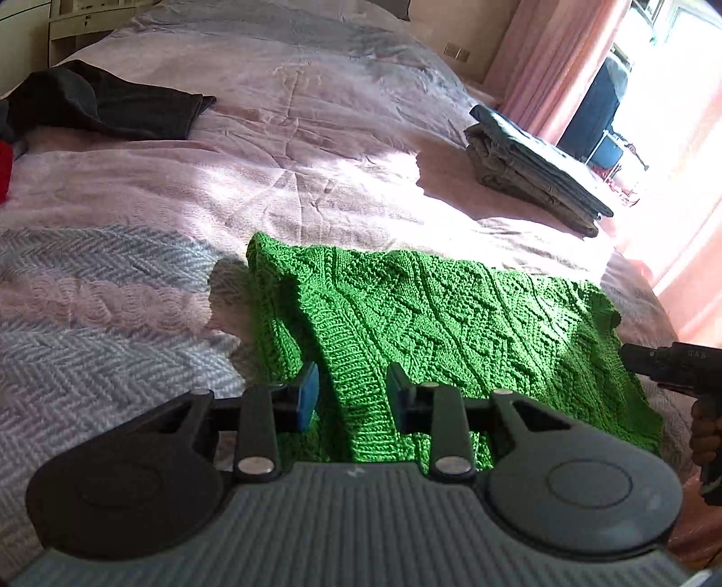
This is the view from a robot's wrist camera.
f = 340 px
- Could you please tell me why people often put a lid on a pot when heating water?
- A lid keeps the heat in, so the water boils sooner.
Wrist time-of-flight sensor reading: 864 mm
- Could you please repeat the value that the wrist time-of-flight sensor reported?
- The wrist time-of-flight sensor reported 864 mm.
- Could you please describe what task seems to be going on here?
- Someone seems to be folding clothes on a bed using hand-held grippers.
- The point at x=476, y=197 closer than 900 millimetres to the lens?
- yes
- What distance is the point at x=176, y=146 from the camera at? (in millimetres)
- 348 millimetres
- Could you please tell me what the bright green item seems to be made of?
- It seems to be made of knitted yarn.
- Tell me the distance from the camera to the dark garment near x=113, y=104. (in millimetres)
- 355 millimetres
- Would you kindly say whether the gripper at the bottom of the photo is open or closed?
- It is open.
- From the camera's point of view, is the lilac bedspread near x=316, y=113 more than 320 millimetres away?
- yes
